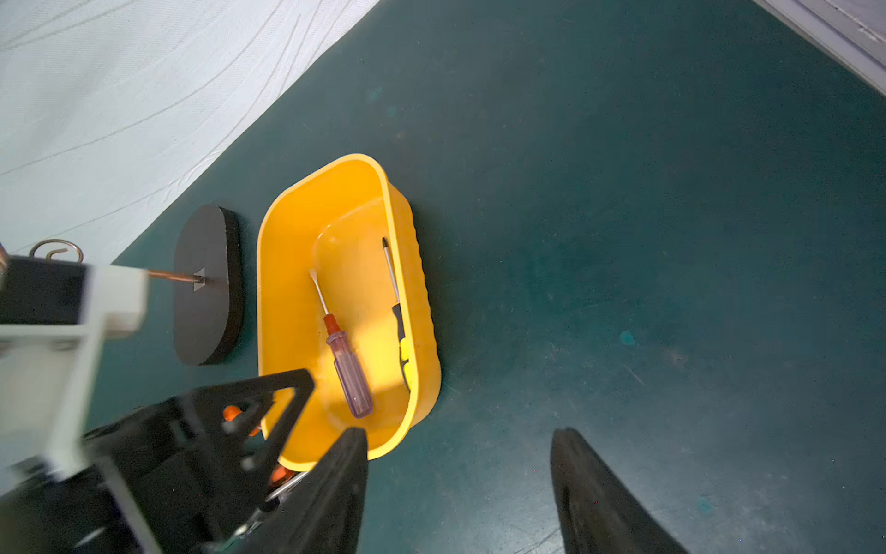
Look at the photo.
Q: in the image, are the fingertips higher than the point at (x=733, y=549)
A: yes
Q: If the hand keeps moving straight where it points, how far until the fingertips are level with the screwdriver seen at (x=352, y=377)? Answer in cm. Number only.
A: 17.1
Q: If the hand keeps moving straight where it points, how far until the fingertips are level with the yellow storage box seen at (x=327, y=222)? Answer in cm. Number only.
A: 29.5
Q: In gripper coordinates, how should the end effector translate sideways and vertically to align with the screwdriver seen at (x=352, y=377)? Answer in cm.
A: 9.5 left, 13.9 down
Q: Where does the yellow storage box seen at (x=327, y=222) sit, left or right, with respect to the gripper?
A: left
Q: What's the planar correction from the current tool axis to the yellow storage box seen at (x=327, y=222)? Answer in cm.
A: 14.4 left, 2.8 down
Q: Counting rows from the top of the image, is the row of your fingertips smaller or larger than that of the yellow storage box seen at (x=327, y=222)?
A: larger
